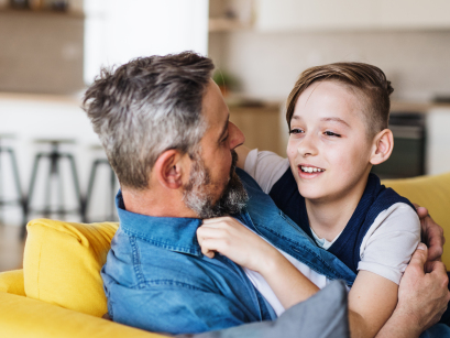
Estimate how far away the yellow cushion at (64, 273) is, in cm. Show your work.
Edge pixels: (71, 222), (72, 310)
Actual size ~ 17.1 cm
Size in pixels = sqrt((72 - 71)**2 + (310 - 222)**2) = 88 px
Focal length ~ 650 px
Depth = focal length * actual size / size in pixels = 650 * 17.1 / 88 = 126.3 cm
